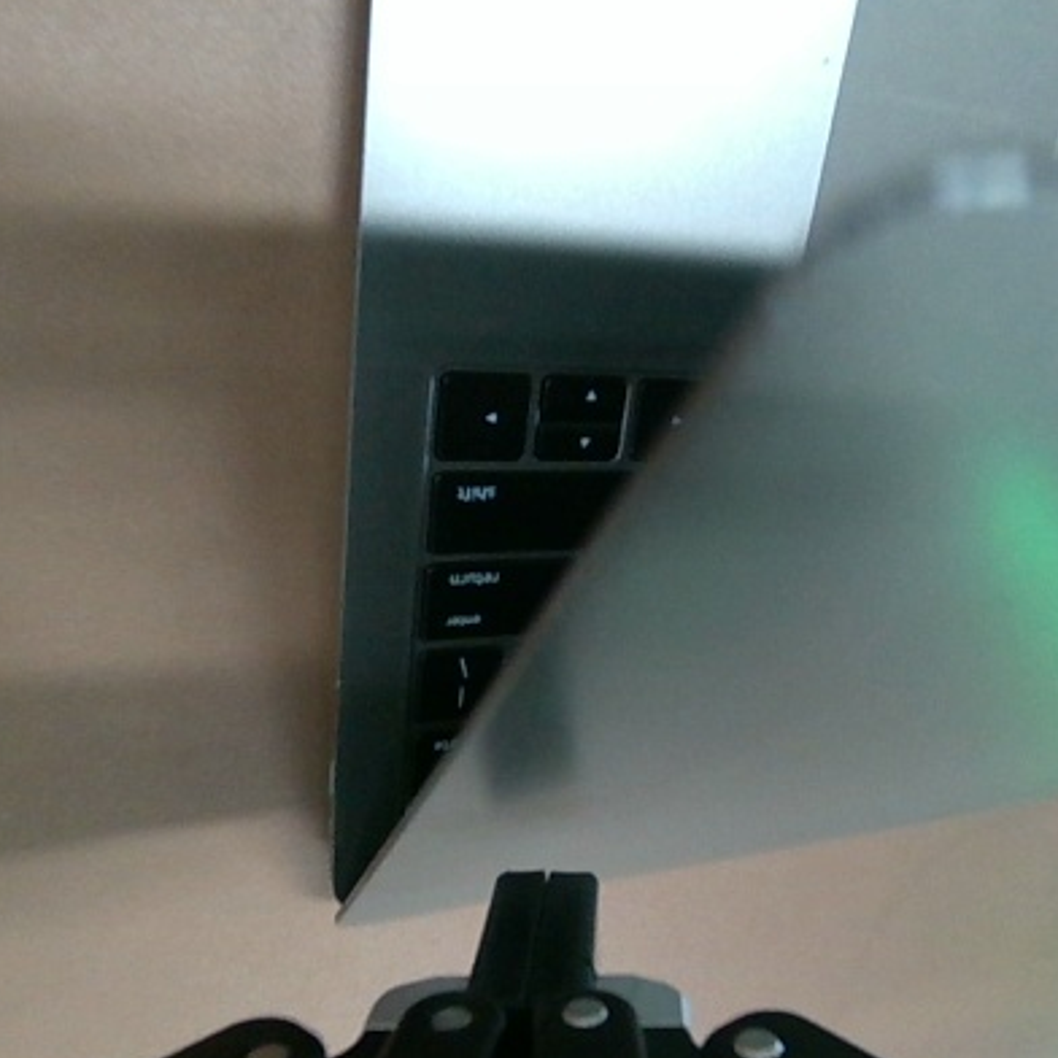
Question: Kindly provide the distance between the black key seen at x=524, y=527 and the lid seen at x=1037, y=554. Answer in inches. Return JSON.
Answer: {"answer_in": 5}

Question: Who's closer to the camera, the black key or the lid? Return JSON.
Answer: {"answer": "black key"}

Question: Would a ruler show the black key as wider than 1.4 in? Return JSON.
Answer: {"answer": false}

